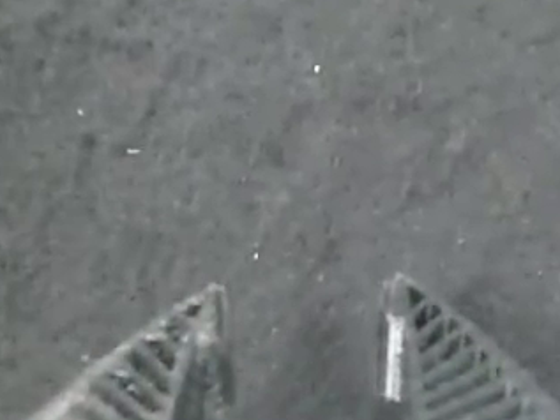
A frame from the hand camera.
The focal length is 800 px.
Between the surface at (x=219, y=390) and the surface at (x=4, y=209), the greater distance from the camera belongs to the surface at (x=4, y=209).
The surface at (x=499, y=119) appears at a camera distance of 15 cm.
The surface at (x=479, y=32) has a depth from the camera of 16 cm.
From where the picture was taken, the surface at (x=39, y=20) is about 15 cm away.
